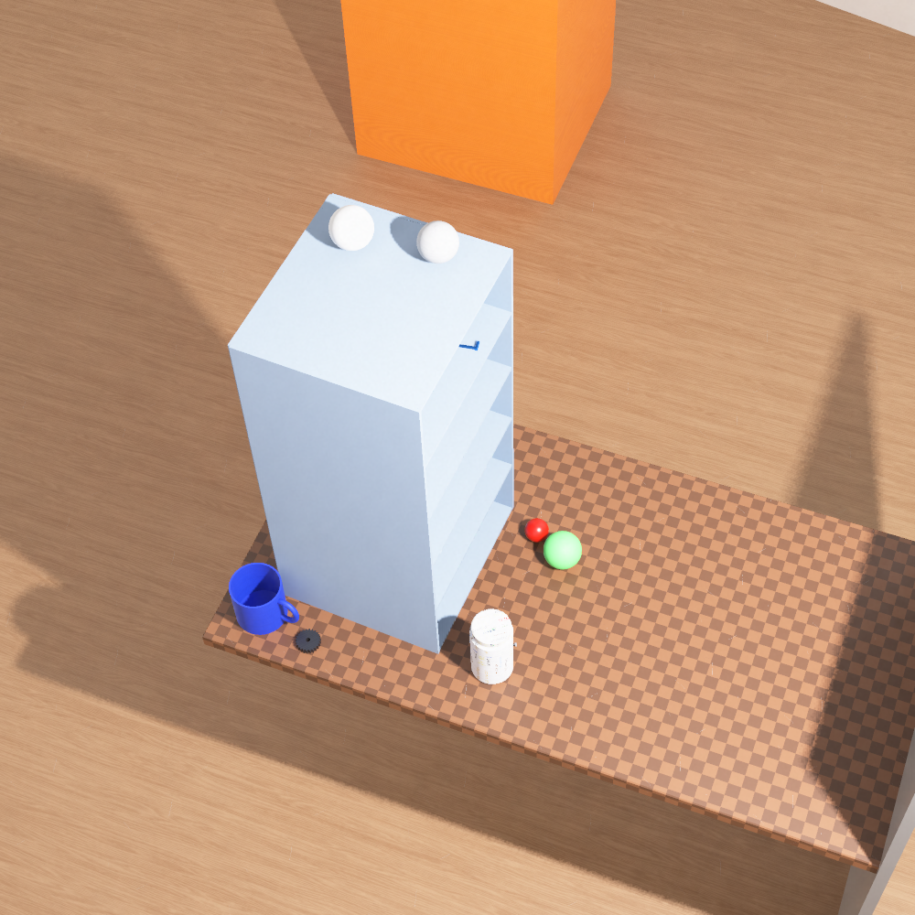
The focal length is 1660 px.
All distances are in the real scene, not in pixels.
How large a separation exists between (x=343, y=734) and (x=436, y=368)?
4.700 feet

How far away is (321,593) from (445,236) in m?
0.744

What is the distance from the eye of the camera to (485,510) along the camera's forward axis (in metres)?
2.833

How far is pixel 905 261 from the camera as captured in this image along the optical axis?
4281mm

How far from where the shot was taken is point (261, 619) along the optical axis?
282.6 cm

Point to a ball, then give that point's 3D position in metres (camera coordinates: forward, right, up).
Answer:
(437,242), at (2.390, -0.028, 0.310)

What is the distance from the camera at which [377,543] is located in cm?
262.0

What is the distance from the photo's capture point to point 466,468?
271.9 cm

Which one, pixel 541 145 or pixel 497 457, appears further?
pixel 541 145

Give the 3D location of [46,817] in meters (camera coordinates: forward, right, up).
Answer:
(3.455, -0.856, -0.749)

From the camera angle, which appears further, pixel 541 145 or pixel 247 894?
pixel 541 145

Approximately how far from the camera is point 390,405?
2297 millimetres

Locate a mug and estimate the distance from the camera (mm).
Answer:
[260, 599], 2902 mm

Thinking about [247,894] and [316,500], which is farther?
[247,894]

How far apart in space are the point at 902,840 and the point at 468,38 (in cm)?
235.1

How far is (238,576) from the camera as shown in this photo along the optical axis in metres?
2.847

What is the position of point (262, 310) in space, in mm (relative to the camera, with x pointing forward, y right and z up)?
(2395, -282, 212)

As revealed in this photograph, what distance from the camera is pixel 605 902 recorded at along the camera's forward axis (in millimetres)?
3314

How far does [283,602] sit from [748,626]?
2.609 ft
